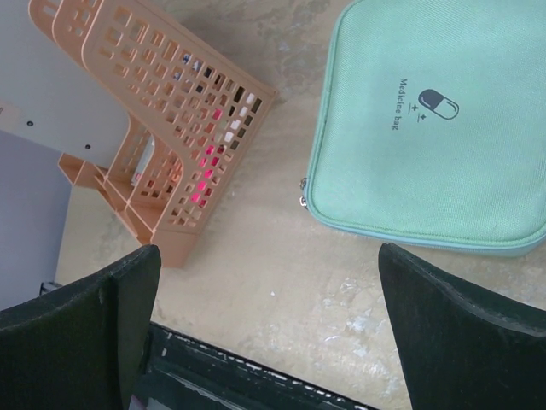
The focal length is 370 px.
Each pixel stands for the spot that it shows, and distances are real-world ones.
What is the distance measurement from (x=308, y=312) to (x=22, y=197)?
67.1 centimetres

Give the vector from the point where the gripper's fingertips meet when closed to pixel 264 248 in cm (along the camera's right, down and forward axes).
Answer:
(-1.1, 4.5, 37.9)

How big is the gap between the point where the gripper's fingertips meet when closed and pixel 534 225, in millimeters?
242

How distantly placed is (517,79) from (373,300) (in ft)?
0.868

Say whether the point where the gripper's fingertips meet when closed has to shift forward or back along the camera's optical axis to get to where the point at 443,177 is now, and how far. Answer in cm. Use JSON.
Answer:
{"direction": "forward", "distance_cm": 17.8}

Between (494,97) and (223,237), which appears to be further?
(223,237)

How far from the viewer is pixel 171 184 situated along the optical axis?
612mm

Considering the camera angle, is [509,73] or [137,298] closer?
[137,298]

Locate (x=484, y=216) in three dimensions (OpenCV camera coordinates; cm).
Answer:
(17.5, 1.0, 30.4)

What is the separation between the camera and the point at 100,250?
2.446ft

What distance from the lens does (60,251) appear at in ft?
2.718

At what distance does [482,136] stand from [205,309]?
1.451 feet

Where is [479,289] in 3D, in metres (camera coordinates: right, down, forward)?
(0.055, 0.022, 0.097)

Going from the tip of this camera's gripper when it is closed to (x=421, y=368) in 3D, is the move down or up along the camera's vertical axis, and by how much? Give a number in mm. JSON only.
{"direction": "down", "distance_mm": 30}

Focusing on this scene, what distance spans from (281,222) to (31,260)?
0.623 meters

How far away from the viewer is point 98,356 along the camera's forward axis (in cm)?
9.5

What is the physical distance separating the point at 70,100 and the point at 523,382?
0.629 metres

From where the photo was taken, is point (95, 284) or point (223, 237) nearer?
point (95, 284)

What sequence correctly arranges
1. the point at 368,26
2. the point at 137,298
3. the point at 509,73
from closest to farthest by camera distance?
1. the point at 137,298
2. the point at 509,73
3. the point at 368,26

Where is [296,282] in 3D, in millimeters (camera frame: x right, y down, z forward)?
(31, 103, 492)

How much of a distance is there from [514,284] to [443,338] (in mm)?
334

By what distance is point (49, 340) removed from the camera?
0.074 metres

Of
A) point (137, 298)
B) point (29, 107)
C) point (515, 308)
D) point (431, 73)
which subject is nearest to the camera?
point (515, 308)

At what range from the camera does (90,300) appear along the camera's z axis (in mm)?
91

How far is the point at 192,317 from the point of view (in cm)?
58.3

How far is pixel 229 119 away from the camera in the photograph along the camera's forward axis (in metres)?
0.513

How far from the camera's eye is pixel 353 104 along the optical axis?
0.386 m
